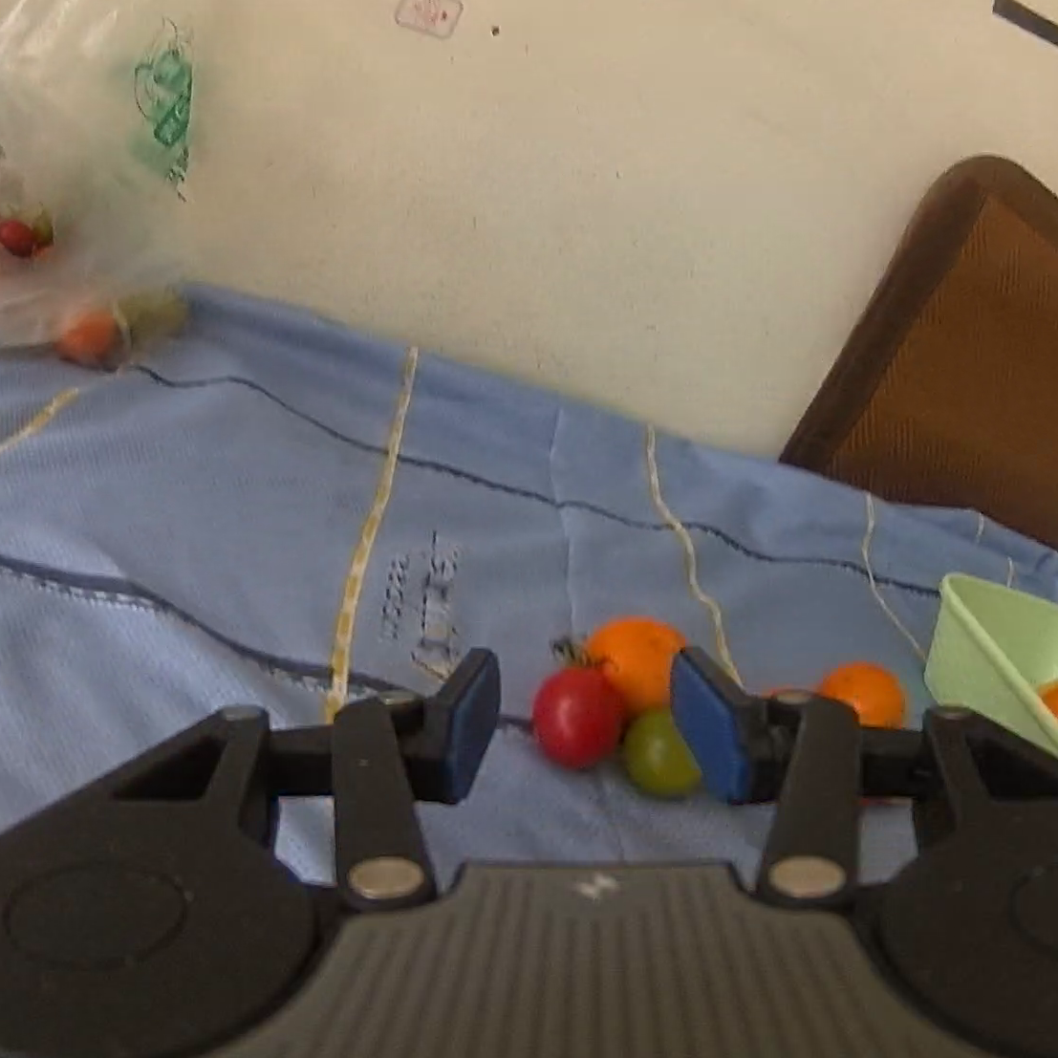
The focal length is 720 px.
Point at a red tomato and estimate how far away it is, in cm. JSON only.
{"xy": [575, 716], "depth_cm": 20.0}
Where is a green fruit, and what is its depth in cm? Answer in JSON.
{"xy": [660, 763], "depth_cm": 20.2}
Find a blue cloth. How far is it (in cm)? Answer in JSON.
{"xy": [145, 565], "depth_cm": 19.5}
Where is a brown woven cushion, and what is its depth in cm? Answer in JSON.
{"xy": [1005, 370], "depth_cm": 46.1}
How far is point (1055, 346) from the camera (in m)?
0.45
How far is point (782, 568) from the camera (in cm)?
39.2
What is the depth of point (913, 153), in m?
0.39
